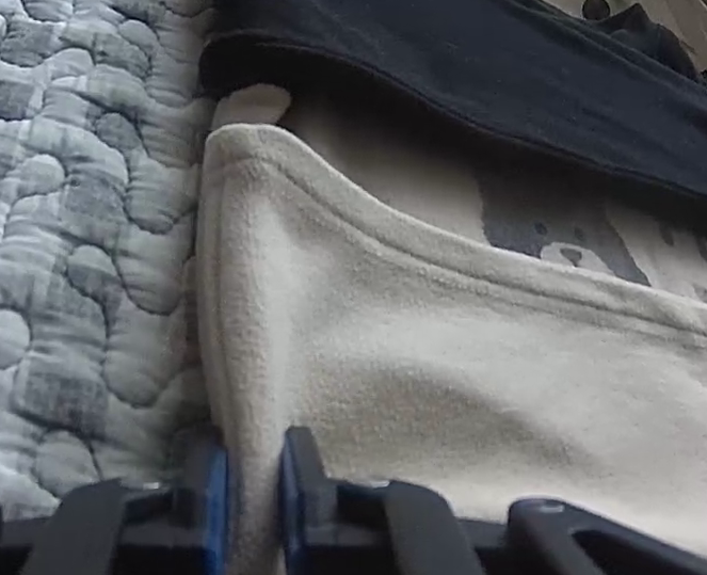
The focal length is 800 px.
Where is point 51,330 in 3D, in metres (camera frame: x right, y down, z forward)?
(-0.066, 0.010, 0.166)

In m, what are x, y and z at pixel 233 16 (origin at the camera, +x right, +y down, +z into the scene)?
(-0.035, -0.082, 0.230)

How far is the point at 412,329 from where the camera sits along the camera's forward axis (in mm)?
207

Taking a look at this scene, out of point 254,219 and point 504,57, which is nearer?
point 254,219

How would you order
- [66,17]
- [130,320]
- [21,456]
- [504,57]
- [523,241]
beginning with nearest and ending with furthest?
1. [21,456]
2. [130,320]
3. [66,17]
4. [523,241]
5. [504,57]

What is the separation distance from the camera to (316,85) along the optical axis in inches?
9.39

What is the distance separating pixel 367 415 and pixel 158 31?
147 mm

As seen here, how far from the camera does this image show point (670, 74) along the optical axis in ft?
1.357

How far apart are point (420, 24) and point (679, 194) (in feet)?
0.430

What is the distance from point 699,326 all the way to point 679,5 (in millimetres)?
1690

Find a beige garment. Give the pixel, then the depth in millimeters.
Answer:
(528, 353), 224 millimeters

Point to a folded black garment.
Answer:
[475, 54]

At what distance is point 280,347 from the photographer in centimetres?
17.2

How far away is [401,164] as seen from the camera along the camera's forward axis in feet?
0.845

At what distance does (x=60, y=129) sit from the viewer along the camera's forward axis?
0.202 m

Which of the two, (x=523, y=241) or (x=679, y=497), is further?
(x=523, y=241)

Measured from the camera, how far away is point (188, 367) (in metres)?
0.179

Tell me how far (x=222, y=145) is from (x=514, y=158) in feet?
0.420

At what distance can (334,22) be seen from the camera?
0.255 m
